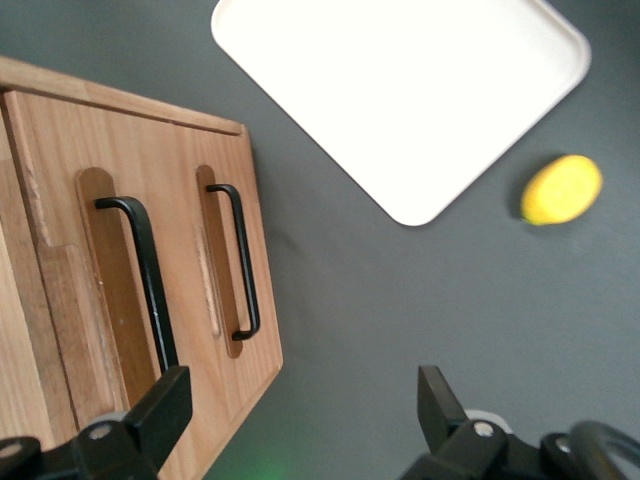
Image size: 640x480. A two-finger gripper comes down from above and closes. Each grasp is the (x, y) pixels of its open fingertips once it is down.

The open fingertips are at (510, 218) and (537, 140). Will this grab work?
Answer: No

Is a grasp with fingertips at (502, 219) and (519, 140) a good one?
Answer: No

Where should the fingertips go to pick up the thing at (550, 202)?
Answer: [[529, 167], [579, 215]]

